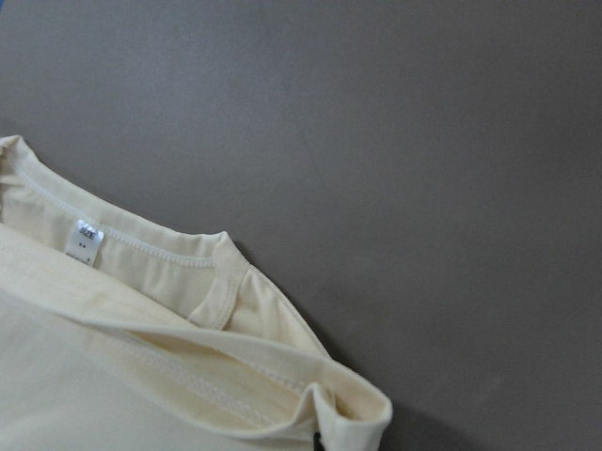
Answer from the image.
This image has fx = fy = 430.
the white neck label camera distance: 25.3 cm
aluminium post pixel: can't see any aluminium post
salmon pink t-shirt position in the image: salmon pink t-shirt not visible
